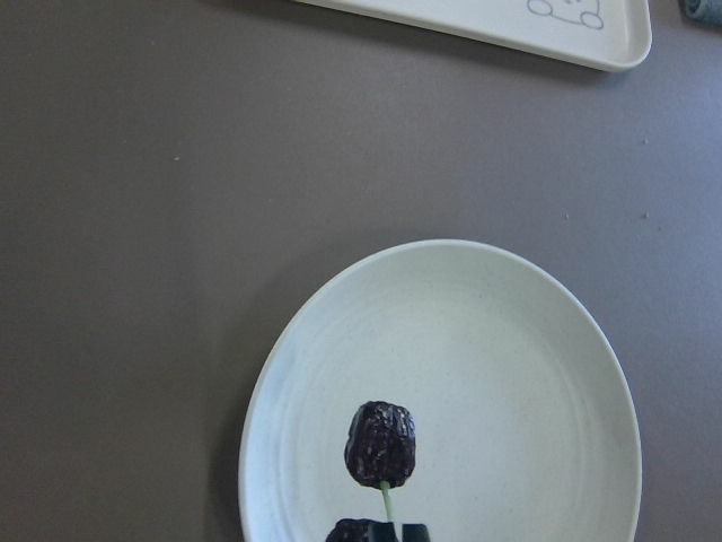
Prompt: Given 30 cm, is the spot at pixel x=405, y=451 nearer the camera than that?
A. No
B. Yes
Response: B

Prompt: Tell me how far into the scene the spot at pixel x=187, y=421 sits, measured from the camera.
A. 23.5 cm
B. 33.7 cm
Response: A

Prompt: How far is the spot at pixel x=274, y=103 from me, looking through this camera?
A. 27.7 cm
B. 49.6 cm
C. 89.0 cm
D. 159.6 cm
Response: A

